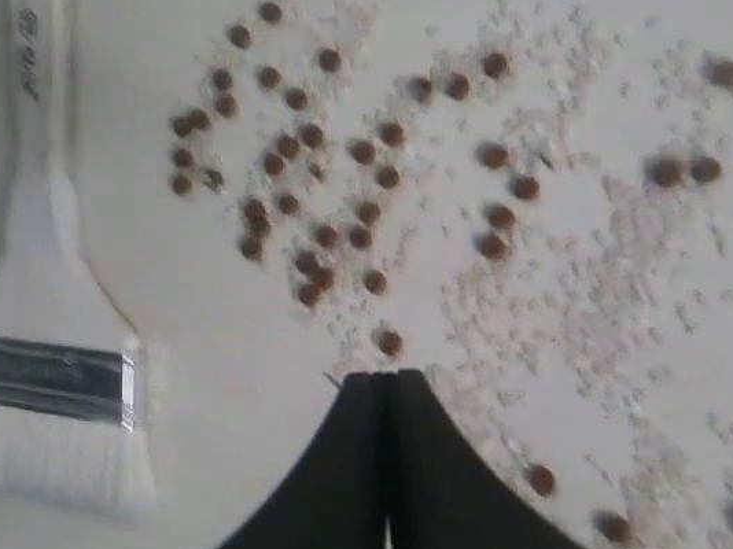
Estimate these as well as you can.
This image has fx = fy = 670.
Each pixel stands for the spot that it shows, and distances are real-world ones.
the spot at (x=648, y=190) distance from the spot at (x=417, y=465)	0.150 metres
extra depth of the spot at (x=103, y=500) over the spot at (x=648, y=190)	0.094 metres
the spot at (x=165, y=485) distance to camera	0.287 metres
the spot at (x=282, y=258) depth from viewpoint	0.255 metres
